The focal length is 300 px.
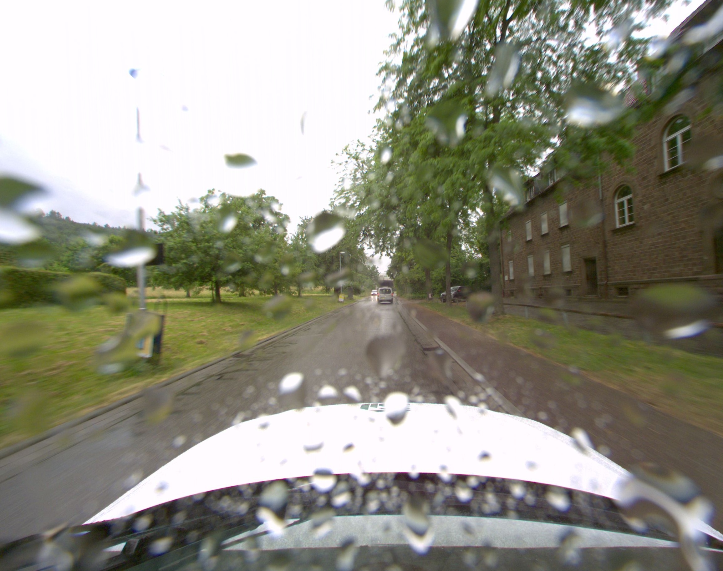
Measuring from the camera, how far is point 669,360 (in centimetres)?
434

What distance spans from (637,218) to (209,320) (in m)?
20.5

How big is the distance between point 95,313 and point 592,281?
2462 centimetres

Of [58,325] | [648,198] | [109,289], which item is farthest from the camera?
[109,289]

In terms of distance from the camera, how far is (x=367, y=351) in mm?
7403

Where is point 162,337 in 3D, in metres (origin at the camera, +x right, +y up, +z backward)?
(-4.24, -1.10, -6.79)

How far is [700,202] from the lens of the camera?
11627 millimetres

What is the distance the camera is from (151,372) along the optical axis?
6.51 m

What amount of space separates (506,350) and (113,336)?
926 cm

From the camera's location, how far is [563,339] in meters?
6.47

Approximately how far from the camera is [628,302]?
13.7 metres

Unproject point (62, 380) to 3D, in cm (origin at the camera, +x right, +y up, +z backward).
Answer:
(-508, -160, -552)

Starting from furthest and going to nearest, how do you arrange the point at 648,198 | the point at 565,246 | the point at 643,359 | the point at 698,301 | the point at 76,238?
the point at 76,238 > the point at 565,246 > the point at 648,198 > the point at 698,301 > the point at 643,359

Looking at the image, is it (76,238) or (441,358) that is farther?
(76,238)

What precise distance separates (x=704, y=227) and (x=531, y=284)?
50.3ft

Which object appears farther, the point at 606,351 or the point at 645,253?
the point at 645,253

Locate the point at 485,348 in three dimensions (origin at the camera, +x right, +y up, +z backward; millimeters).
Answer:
(2886, -1463, -6882)

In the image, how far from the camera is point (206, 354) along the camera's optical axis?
8.22 meters

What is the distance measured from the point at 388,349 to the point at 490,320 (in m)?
4.75

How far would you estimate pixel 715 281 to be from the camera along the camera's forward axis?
436 inches

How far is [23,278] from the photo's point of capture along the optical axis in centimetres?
1274

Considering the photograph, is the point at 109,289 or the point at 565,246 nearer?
the point at 109,289

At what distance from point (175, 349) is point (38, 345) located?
2348 mm
